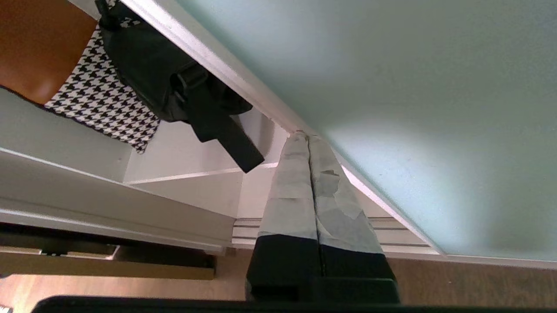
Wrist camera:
Input: Do you have the sliding wardrobe door in sight?
Output: Yes
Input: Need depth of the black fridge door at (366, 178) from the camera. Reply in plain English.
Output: I'd need a view that shows the black fridge door, and this one doesn't.
